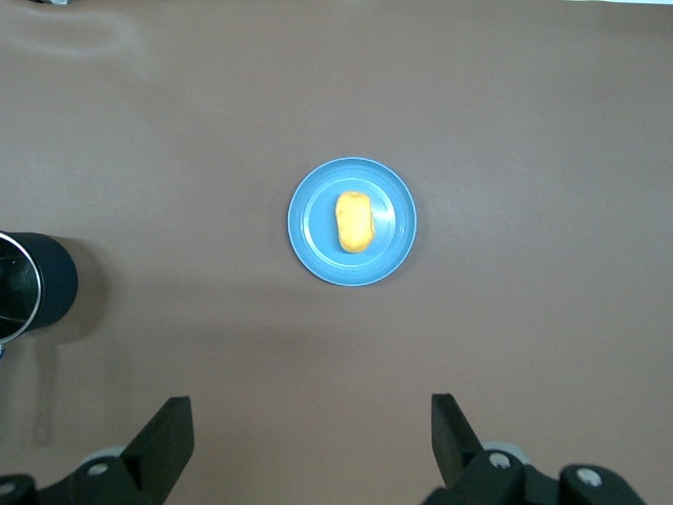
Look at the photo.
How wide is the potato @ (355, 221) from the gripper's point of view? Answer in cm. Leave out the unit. 5.4
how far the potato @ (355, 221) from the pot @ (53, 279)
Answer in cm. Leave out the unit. 46.7
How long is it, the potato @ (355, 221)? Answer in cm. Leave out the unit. 8.9
